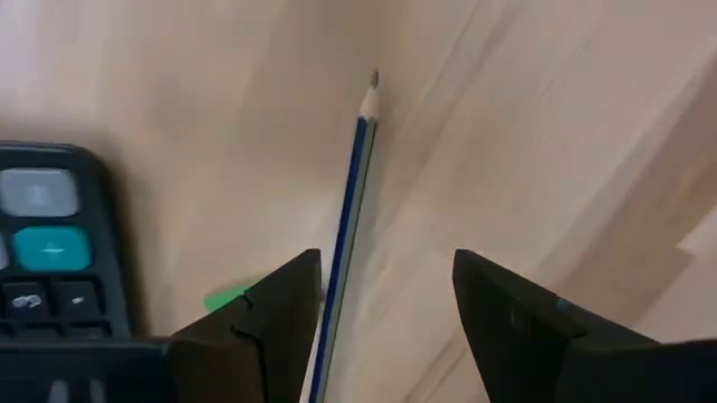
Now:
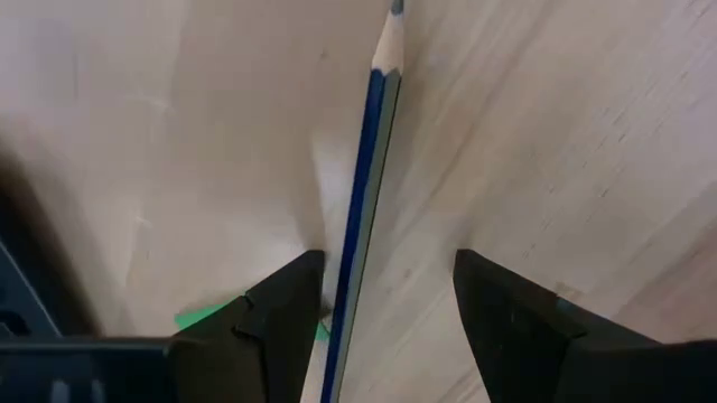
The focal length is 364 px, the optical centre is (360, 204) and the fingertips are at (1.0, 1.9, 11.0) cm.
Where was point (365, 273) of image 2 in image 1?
[351, 266]
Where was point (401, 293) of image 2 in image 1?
[383, 275]
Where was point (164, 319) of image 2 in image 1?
[197, 297]
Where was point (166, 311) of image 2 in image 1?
[200, 290]
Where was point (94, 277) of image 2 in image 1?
[155, 259]
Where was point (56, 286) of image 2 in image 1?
[124, 264]
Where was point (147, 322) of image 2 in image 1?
[184, 300]
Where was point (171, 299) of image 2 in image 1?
[207, 279]
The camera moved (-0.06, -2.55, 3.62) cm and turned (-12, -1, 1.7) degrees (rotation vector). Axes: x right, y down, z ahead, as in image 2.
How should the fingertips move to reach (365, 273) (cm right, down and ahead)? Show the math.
In image 1: (351, 266)
Lens distortion: small
With the camera's turn undone = (351, 266) rotated by (12, 1, -1.7) degrees = (358, 189)
Disparity in y = 189 − 273 = -84 px
Pixels from centre = 189 − 204 = -15 px
Depth = (focal length × move down − pixels from centre × move ahead) / disparity = (364 × (-2.55) − (-15) × 3.62) / (-84) = (-928.2 − (-54.3)) / (-84) = -873.9 / (-84) = 10.4 cm
Right of the camera = (x − centre x) × depth / focal length = (365 − 360) × 10.4 / 364 = 0.1 cm
Down from the camera = (y − centre y) × depth / focal length = (273 − 204) × 10.4 / 364 = 2.0 cm
From the fingertips = (right, down, depth) − fingertips = (0.1, 2.0, 10.4) − (1.0, 1.9, 11.0) = (-0.9, 0.1, -0.6) cm
Between the fingers? yes
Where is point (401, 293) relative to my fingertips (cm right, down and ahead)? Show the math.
In image 1: (383, 275)
Lens distortion: small
With the camera's turn undone = (383, 275) rotated by (12, 1, -1.7) degrees = (390, 197)
Disparity in y = 197 − 293 = -96 px
Pixels from centre = 197 − 204 = -7 px
Depth = (focal length × move down − pixels from centre × move ahead) / disparity = (364 × (-2.55) − (-7) × 3.62) / (-96) = (-928.2 − (-25.34)) / (-96) = -902.86 / (-96) = 9.4 cm
Right of the camera = (x − centre x) × depth / focal length = (401 − 360) × 9.4 / 364 = 1.1 cm
Down from the camera = (y − centre y) × depth / focal length = (293 − 204) × 9.4 / 364 = 2.3 cm
From the fingertips = (right, down, depth) − fingertips = (1.1, 2.3, 9.4) − (1.0, 1.9, 11.0) = (0.1, 0.4, -1.6) cm
Between the fingers? yes
